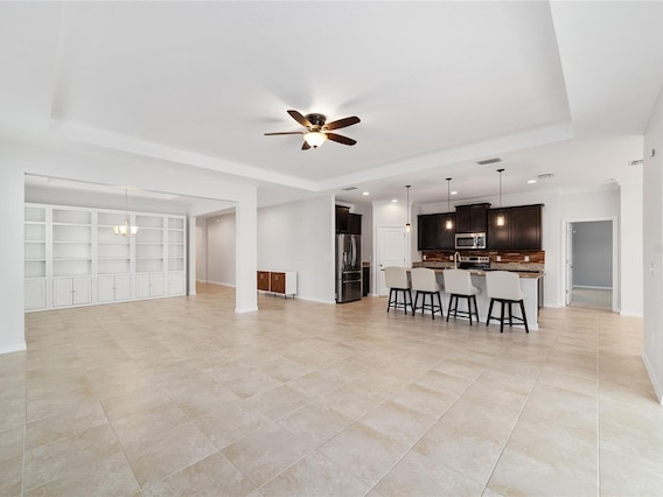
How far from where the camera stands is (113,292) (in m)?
7.71

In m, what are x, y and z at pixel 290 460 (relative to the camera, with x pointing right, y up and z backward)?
(-0.25, -1.29, -1.94)

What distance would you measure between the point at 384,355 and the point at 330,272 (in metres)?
3.93

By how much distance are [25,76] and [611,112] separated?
5257 mm

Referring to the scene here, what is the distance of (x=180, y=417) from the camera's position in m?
2.42

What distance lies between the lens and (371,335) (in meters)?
4.83

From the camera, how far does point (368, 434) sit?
2.22m

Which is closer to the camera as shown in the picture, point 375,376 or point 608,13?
point 608,13

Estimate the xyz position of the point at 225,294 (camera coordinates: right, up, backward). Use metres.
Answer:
(-3.08, -1.35, -9.23)

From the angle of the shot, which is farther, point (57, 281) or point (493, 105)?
point (57, 281)

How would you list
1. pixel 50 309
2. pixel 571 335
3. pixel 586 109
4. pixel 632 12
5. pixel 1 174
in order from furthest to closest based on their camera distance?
pixel 50 309 > pixel 571 335 > pixel 1 174 > pixel 586 109 > pixel 632 12

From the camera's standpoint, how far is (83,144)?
3947mm

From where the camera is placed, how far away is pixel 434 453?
203 centimetres

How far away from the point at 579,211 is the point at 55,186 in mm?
11637

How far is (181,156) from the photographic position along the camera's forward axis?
15.8 feet

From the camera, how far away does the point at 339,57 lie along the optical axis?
2.55 meters

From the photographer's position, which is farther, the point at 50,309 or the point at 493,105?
the point at 50,309

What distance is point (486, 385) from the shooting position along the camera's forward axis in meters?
3.06

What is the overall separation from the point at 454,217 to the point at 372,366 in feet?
20.7

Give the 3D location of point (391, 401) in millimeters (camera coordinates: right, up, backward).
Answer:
(505, -1295, -2705)

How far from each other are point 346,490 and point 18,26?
336 cm

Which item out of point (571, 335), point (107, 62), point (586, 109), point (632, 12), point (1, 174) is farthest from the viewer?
point (571, 335)

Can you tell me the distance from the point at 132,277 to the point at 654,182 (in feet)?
31.5
